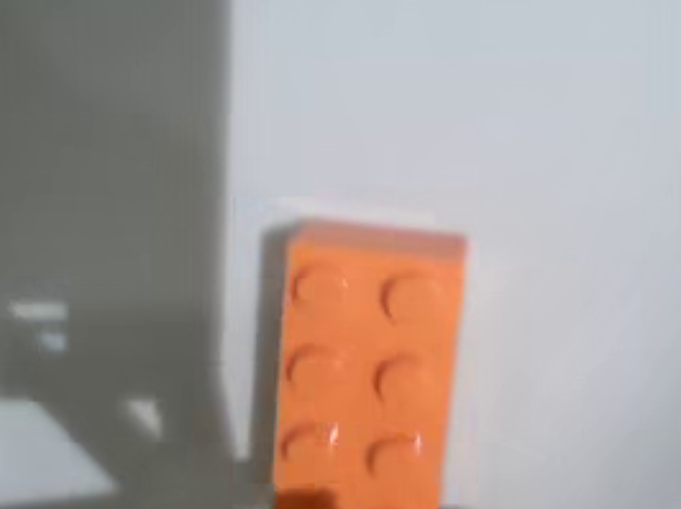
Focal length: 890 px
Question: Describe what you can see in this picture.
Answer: An orange toy brick with round studs lies on a smooth, pale surface, and its lower end is cut off by the bottom of the picture. The left side is a darker grey area with a few bright patches. The picture is a little blurry.

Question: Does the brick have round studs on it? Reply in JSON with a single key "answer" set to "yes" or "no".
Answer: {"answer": "yes"}

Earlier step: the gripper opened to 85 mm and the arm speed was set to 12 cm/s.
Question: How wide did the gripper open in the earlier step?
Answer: The gripper opened to 85 mm.

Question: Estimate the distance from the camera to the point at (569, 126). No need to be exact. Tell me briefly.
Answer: Somewhere near 107 mm.

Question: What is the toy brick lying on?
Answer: a smooth, pale surface

